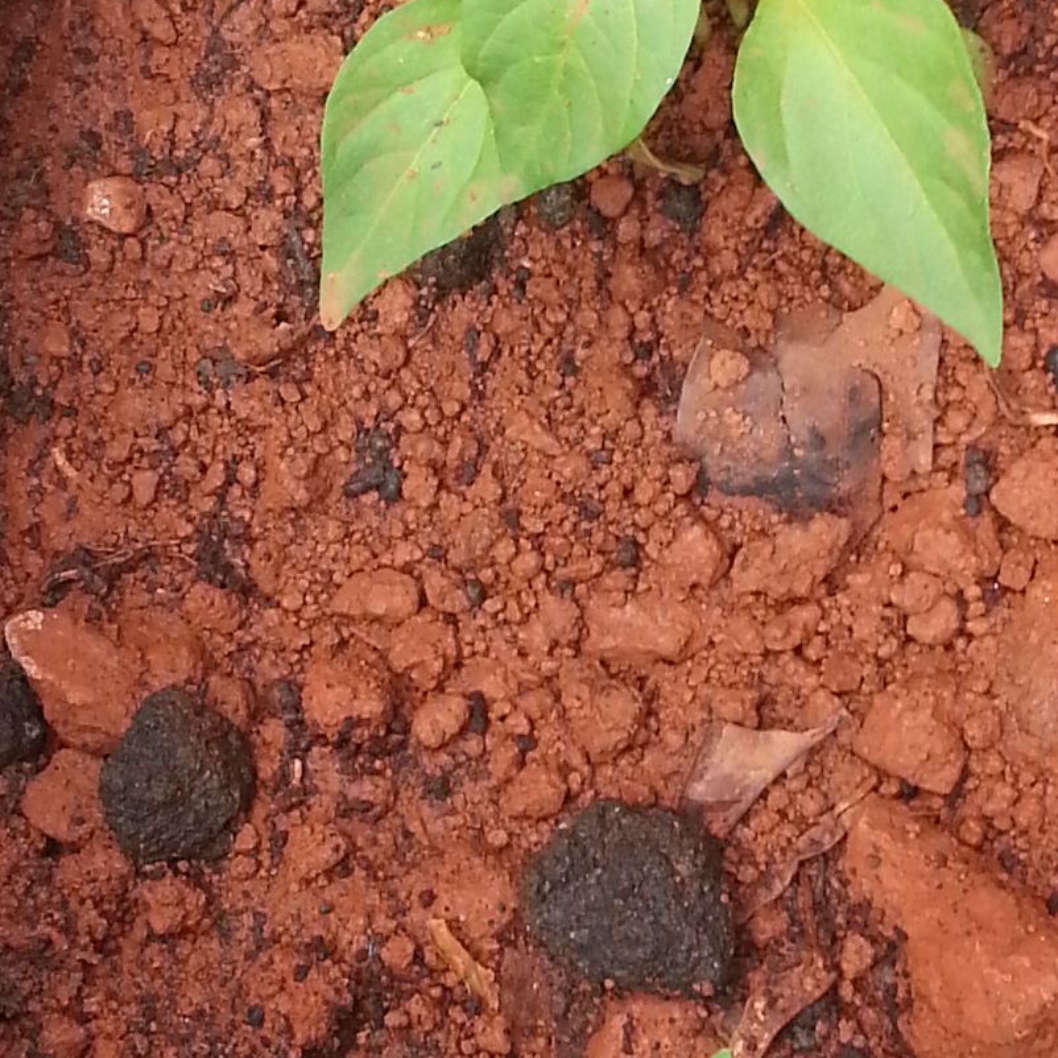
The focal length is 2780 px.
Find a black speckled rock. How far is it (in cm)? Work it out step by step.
Position in the image: (633, 900)
Edge pixels: (541, 848), (732, 954)
Apparent size = √((732 - 541)² + (954 - 848)²) = 218 px
Real size ≈ 2.6 cm
Depth = focal length · real size / apparent size = 2780 · 2.6 / 218 = 33.2 cm
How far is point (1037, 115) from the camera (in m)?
0.343
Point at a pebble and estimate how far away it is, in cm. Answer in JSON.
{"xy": [974, 963], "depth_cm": 32.5}
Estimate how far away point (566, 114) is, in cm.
28.1
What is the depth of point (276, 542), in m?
0.352
